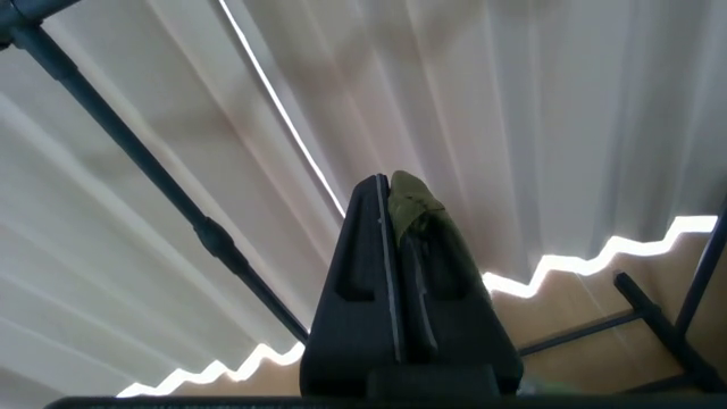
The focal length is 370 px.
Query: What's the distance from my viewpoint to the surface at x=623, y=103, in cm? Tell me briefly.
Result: The camera depth at the surface at x=623, y=103 is 73.5 cm.
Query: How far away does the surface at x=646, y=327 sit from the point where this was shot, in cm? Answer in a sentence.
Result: From where the picture was taken, the surface at x=646, y=327 is about 94.3 cm away.
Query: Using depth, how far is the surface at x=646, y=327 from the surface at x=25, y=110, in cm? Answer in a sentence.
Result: The distance from the surface at x=646, y=327 to the surface at x=25, y=110 is 142.2 cm.
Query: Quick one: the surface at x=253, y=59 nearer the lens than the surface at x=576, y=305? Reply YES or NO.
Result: YES
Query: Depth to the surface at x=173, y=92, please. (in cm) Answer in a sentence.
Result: From where the picture was taken, the surface at x=173, y=92 is about 61.8 cm away.
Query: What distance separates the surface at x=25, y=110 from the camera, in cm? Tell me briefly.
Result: The surface at x=25, y=110 is at a depth of 61.3 cm.
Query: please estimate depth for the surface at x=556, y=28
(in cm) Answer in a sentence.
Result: In camera coordinates, the surface at x=556, y=28 has a depth of 62.7 cm.
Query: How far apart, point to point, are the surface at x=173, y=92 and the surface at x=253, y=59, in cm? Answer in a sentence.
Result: A string stretched from the surface at x=173, y=92 to the surface at x=253, y=59 would measure 14.9 cm.
